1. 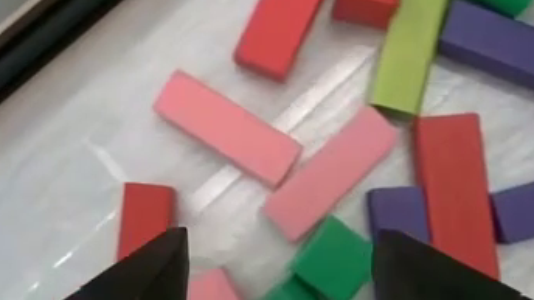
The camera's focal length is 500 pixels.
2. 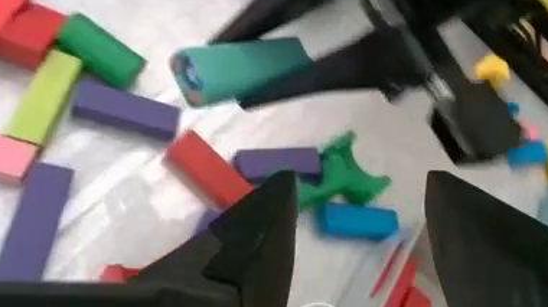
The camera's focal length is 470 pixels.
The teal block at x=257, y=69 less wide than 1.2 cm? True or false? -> false
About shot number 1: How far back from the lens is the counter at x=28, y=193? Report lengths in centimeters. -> 27.2 cm
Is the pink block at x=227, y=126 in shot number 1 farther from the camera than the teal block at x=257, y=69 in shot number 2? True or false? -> true
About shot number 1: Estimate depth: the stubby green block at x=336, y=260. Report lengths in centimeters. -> 22.3 cm
